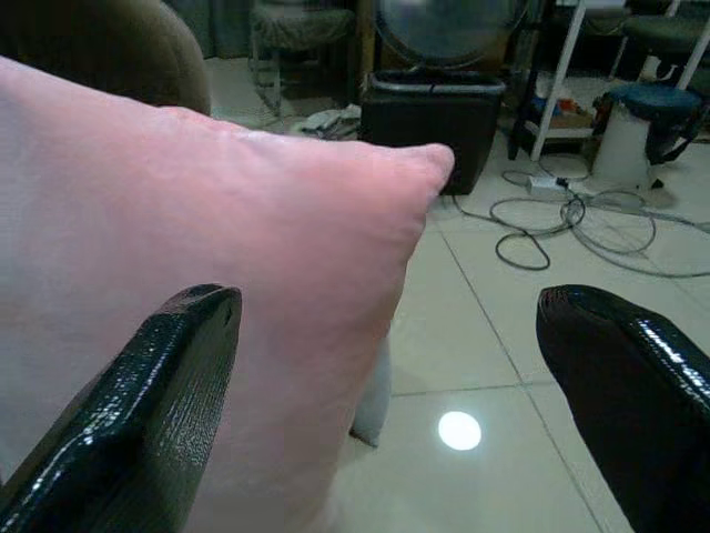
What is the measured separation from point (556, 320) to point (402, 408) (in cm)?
76.2

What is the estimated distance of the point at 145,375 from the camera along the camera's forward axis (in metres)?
0.064

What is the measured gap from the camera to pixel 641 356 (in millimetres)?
71

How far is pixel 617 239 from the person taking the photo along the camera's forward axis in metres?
1.302

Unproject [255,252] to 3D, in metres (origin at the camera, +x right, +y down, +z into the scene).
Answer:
(-0.048, -0.005, 0.223)

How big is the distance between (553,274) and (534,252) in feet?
0.331

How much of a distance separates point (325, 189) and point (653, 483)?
0.184 meters

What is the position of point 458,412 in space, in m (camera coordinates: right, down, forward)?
(0.190, 0.268, 0.811)

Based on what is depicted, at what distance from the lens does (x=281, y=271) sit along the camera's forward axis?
0.225 meters

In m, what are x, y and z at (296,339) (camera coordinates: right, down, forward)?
(-0.029, 0.039, 0.234)

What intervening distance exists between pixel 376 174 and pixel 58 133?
0.159 m

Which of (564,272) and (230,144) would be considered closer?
(230,144)

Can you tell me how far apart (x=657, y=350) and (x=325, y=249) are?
172 mm

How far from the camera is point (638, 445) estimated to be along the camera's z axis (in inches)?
2.92

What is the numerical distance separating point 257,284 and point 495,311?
2.938ft

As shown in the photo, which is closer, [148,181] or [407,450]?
[148,181]

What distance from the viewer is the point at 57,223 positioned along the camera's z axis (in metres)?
0.219

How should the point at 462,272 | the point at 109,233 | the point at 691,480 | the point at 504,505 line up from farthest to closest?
the point at 462,272, the point at 504,505, the point at 109,233, the point at 691,480

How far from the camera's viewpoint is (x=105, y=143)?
225mm

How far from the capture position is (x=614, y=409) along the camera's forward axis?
8.0cm

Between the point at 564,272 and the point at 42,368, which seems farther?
the point at 564,272

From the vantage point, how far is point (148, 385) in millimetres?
63

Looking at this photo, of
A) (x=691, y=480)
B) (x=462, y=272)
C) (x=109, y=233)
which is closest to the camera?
(x=691, y=480)
